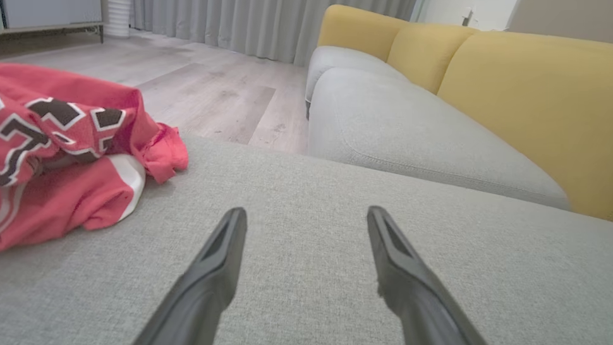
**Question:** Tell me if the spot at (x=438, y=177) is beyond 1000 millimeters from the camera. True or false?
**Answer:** false

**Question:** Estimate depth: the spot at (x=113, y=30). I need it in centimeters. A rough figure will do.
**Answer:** The depth is 275 centimeters.

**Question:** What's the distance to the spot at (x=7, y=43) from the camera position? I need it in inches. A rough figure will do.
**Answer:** About 77 inches.

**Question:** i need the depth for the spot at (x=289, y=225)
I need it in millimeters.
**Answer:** Approximately 273 millimeters.

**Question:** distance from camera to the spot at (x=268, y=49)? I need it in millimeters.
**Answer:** Its depth is about 3540 millimeters.

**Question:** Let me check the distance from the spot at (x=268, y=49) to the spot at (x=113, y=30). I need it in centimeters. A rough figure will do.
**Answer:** Straight line: 152 centimeters.

